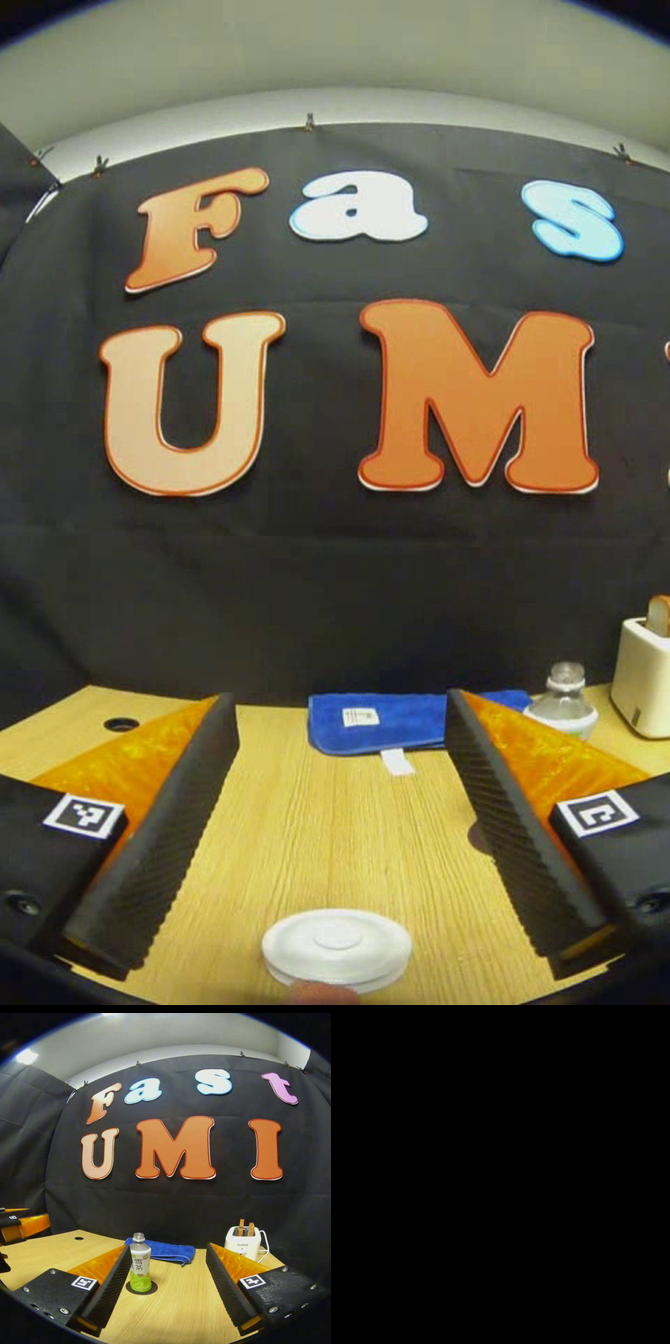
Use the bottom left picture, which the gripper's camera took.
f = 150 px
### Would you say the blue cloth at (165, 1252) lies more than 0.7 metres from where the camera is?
no

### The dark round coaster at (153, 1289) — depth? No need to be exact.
The dark round coaster at (153, 1289) sits about 0.31 metres away.

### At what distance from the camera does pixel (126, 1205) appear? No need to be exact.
Close to 0.68 metres.

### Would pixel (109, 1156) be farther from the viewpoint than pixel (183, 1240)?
yes

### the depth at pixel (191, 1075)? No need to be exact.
It's roughly 0.63 metres from the lens.

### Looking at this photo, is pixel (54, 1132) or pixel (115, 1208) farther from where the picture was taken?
That's pixel (54, 1132).

